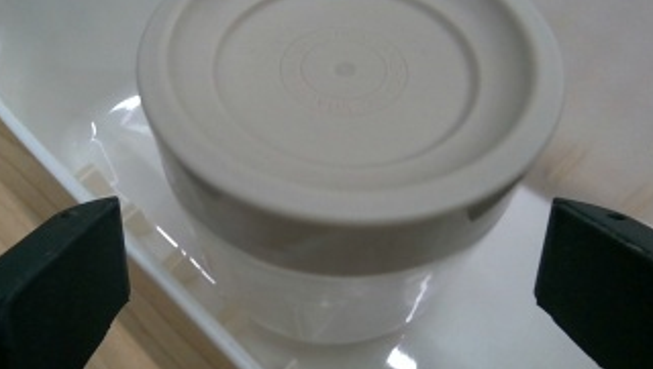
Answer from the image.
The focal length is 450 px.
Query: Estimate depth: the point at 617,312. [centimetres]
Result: I'd say 7.7 centimetres.
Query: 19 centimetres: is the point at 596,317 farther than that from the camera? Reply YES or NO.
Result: NO.
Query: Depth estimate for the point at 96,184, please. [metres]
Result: Its depth is about 0.168 metres.
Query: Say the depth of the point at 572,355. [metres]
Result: 0.143 metres or so.
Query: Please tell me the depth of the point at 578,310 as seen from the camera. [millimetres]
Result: 85 millimetres.
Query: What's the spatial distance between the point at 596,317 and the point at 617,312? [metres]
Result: They're about 0.004 metres apart.
